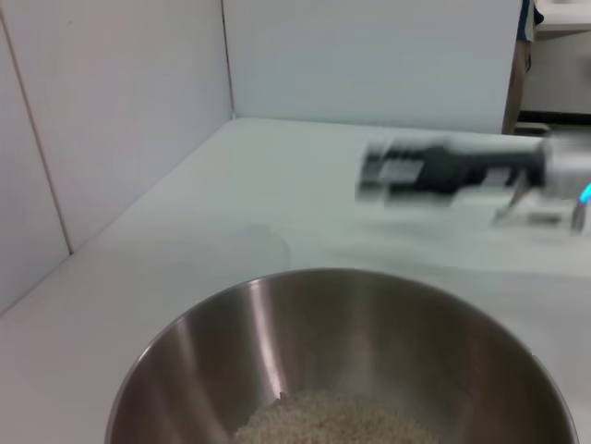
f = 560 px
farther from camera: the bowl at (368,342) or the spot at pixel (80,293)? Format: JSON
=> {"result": "spot at pixel (80,293)"}
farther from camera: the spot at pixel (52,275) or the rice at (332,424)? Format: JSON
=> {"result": "spot at pixel (52,275)"}
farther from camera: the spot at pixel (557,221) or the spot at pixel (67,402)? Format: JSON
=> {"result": "spot at pixel (557,221)"}
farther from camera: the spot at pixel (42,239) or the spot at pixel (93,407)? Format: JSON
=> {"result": "spot at pixel (42,239)"}
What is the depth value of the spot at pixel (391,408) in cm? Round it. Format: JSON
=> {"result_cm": 37}
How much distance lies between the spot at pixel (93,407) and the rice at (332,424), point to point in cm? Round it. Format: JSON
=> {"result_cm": 17}
